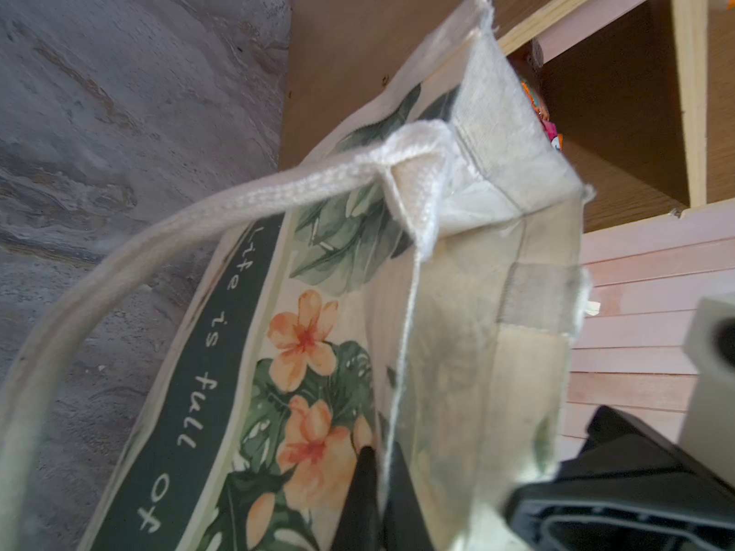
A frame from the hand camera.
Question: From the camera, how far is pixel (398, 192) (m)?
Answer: Pixel (398, 192) sits 0.080 metres from the camera.

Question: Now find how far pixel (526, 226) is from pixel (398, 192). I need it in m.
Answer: Measured in 3D, the distance from pixel (398, 192) to pixel (526, 226) is 0.104 metres.

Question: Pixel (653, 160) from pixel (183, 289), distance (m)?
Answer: The direct distance between pixel (653, 160) and pixel (183, 289) works out to 0.510 metres.

